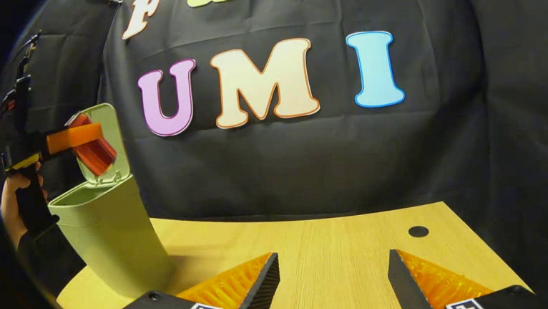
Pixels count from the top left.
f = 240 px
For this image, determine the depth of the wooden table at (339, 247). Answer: That's 20.3 in.
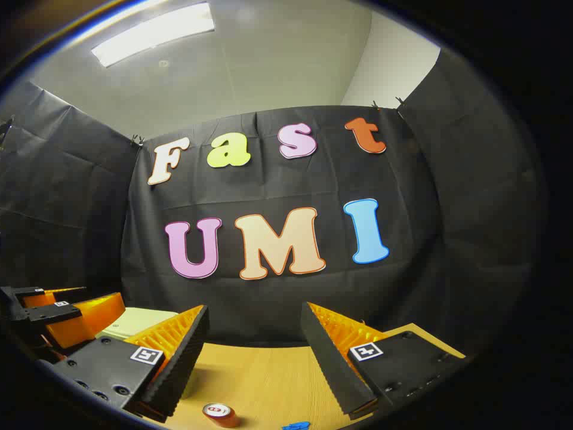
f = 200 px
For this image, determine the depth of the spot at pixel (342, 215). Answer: That's 32.6 in.
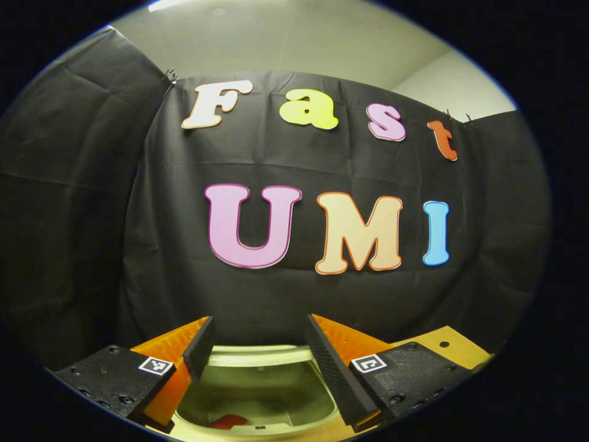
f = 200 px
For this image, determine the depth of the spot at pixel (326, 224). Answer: That's 22.4 in.
